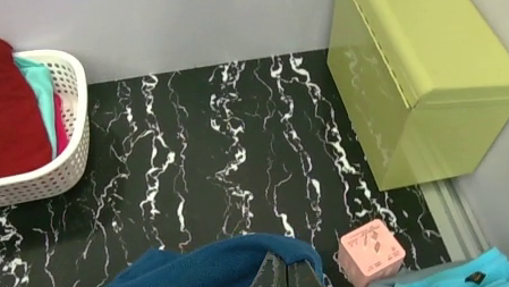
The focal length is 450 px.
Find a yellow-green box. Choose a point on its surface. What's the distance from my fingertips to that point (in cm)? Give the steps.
Where the fingertips would meet: at (287, 262), depth ≈ 14.9 cm
Yellow-green box: at (430, 85), depth ≈ 48.1 cm
Ahead = object depth - fingertip depth = 48.1 - 14.9 = 33.2 cm
Right of the fingertips ≈ 15.2 cm
Down from the fingertips ≈ -14.9 cm
Straight-line distance = √(ahead² + right² + down²) = √(33.2² + 15.2² + (-14.9)²) = 39.4 cm
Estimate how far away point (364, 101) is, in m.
0.64
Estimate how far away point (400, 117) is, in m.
0.53
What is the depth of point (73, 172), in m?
0.62
